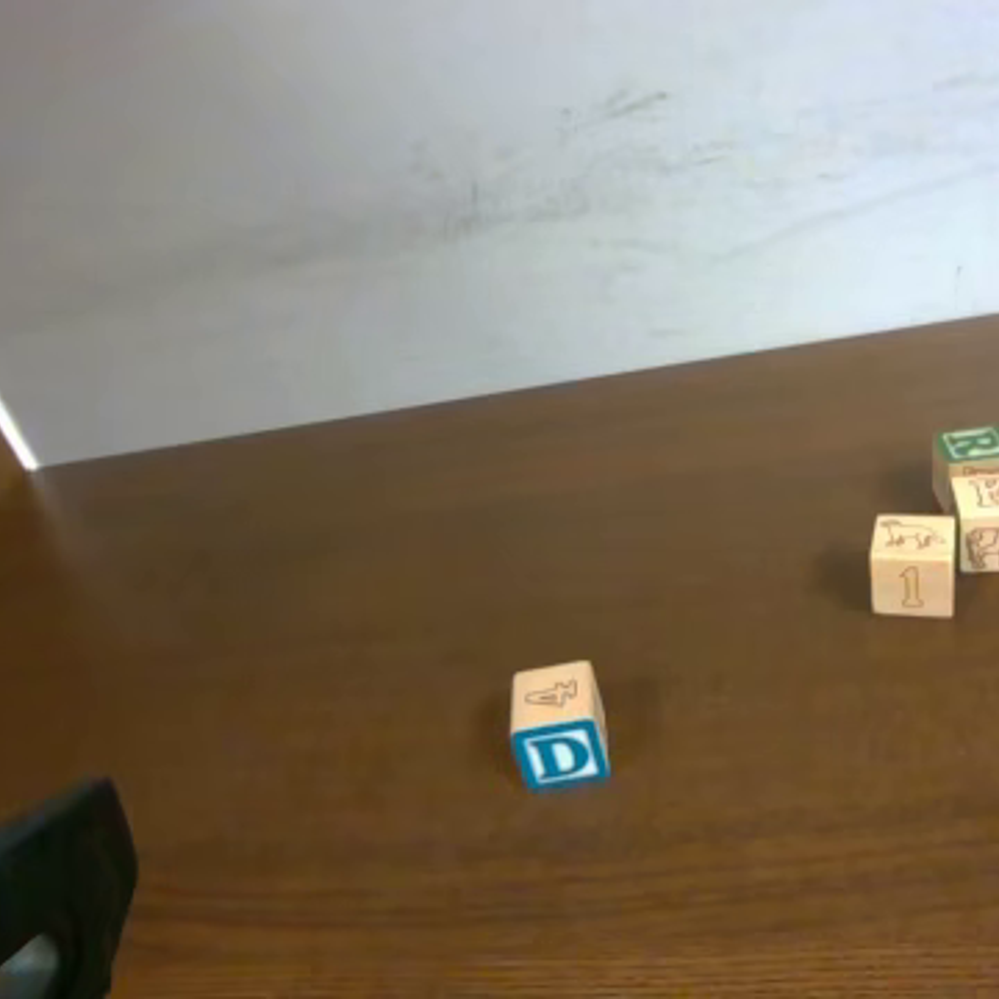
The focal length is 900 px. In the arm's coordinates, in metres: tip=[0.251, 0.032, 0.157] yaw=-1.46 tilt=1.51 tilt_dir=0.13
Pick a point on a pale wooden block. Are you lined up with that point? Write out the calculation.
Pale wooden block: pixel (914, 539)
Going straight down, the gripper lands: below the picture
Offset right in the picture: about 0.103 m
Offset up in the picture: about 0.231 m
Picture right, in the arm's axes = (cos(yaw), sin(yaw)) = (cos(-1.46), sin(-1.46)) = (0.111, -0.994)
Picture up, in the arm's axes = (-sin(yaw), cos(yaw)) = (0.994, 0.111)
Move = offset right * picture right + offset up * picture up = 0.103 * (0.111, -0.994) + 0.231 * (0.994, 0.111) = (0.241, -0.077) m
Goal = tip + move = (0.251, 0.032) + (0.241, -0.077) = (0.492, -0.045) m
Distance to move = sqrt(0.241^2 + (-0.077)^2) = 0.253 m
Lined up (within 0.02 m)? 0.253 >= 0.02, so no
